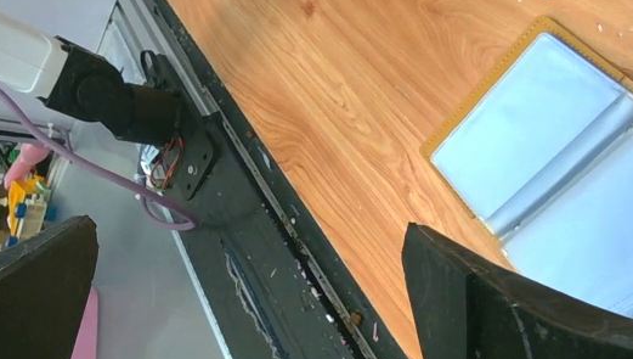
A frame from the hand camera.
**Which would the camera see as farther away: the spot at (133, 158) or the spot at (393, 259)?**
spot at (133, 158)

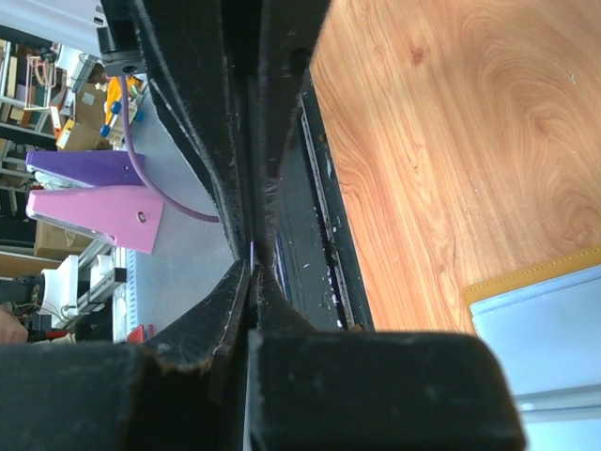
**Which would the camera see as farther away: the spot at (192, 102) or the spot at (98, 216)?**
spot at (98, 216)

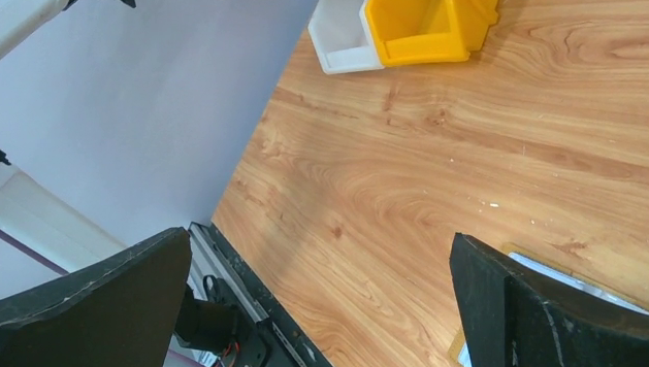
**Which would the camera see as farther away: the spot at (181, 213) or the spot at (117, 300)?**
spot at (181, 213)

